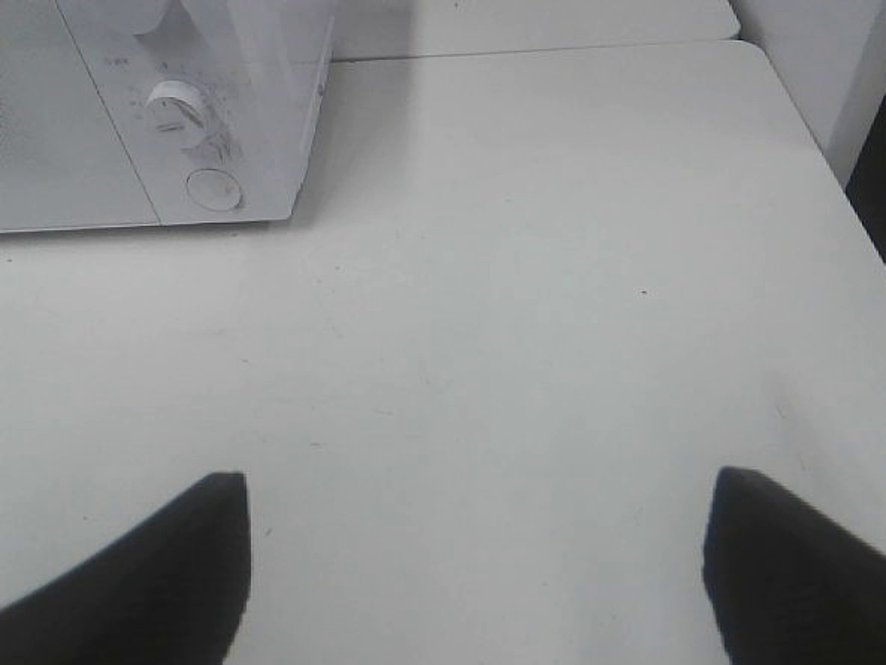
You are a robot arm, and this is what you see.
Should the operator aim the camera further left or right to frame the round button at (214, 190) in the middle?
left
In a 1x2 grid whose cells are indexed by decreasing x, which cell contains the round button at (214, 190), column 1 or column 0?
column 1
